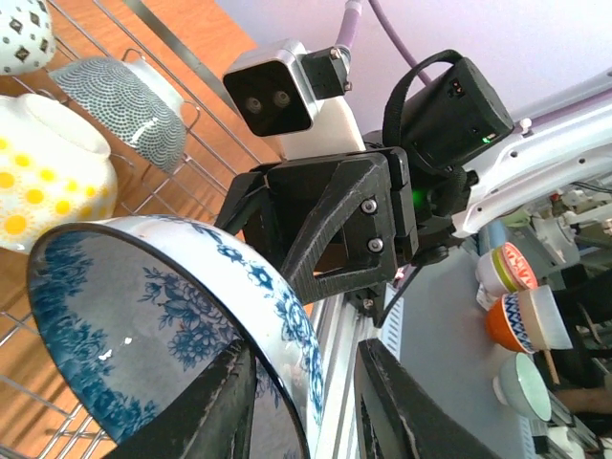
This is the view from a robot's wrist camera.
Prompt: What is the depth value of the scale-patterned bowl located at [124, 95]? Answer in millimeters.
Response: 275 mm

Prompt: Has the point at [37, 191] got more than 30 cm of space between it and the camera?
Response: no

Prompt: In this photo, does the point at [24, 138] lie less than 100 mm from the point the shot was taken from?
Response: no

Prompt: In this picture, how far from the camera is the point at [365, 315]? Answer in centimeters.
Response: 51.9 cm

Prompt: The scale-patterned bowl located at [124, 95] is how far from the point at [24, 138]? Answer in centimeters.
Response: 9.2 cm

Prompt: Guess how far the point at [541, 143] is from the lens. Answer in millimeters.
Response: 310 mm

